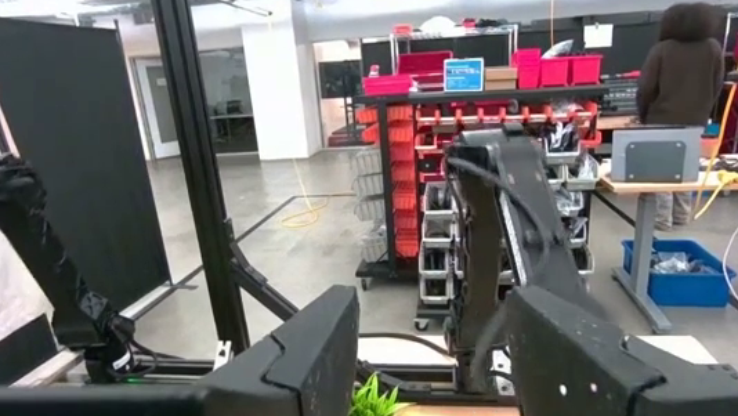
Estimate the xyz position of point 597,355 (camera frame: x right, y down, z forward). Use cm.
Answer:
(3.5, 2.3, 6.6)

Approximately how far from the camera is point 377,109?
2.685 metres

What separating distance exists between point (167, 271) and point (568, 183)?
286.7cm

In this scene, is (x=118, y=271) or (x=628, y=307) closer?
(x=628, y=307)

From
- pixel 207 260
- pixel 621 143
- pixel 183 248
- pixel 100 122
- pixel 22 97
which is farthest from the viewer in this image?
pixel 183 248

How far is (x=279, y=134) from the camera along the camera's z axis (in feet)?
17.891

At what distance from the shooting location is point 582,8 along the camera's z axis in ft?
15.849

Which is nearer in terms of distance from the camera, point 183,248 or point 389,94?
point 389,94

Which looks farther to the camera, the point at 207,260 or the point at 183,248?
the point at 183,248

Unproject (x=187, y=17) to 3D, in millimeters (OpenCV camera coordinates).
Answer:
(-229, -241, 581)

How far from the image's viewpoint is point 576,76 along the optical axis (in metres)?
2.052

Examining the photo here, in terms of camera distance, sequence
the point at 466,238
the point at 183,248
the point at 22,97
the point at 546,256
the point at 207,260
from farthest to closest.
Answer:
the point at 183,248 > the point at 22,97 > the point at 207,260 > the point at 466,238 > the point at 546,256

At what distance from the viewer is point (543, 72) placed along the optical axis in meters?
2.071

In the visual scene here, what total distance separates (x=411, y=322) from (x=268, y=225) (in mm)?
2302

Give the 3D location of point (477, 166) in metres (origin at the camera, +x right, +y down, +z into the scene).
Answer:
(0.103, -0.039, 0.421)

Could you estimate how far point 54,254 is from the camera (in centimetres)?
63.9

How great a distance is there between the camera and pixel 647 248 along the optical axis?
7.920 feet

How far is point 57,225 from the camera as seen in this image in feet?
8.125

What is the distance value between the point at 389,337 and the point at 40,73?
2.545 meters

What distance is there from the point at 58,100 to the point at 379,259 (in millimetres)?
2087

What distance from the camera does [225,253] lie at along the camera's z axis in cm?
64.4

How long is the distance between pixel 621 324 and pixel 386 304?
4.273ft

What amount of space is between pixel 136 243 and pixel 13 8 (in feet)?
8.738
